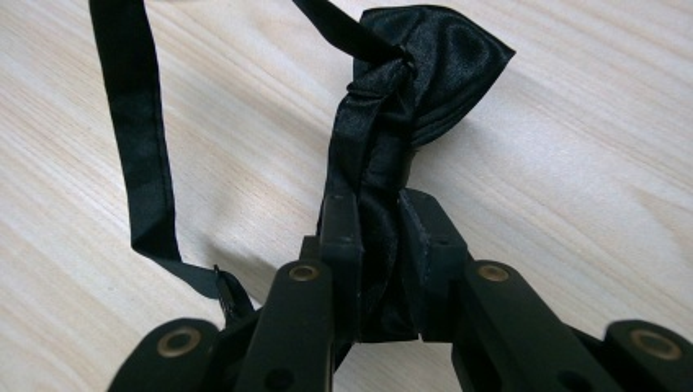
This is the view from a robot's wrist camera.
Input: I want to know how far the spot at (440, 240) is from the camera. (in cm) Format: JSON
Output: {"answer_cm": 7.4}
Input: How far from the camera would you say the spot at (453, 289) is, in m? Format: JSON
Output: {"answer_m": 0.074}
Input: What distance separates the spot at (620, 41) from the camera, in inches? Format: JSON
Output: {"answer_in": 5.1}
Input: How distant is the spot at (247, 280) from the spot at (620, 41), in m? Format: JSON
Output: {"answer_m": 0.166}
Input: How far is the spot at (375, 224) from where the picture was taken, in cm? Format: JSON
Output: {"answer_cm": 9.7}
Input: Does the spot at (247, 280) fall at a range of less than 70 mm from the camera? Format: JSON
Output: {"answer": false}
